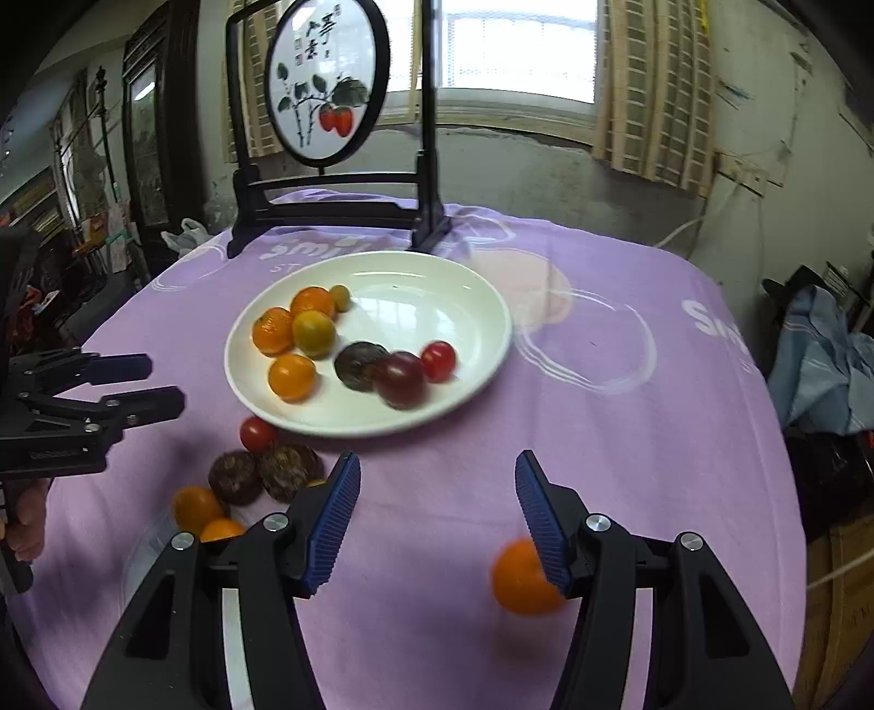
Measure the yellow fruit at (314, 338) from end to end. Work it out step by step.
True size ≈ 4.1 cm
Edge pixels: (311, 310), (317, 358)
Size in the image = √((317 - 311)² + (358 - 310)²) = 48 px
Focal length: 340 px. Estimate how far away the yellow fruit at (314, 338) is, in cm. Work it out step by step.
Depth = focal length · true size / size in the image = 340 · 4.1 / 48 = 29.0 cm
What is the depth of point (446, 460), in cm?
22.3
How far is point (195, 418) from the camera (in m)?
0.24
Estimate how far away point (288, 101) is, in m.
0.35
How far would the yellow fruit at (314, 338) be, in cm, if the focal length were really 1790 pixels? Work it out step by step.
Depth = focal length · true size / size in the image = 1790 · 4.1 / 48 = 152.9 cm
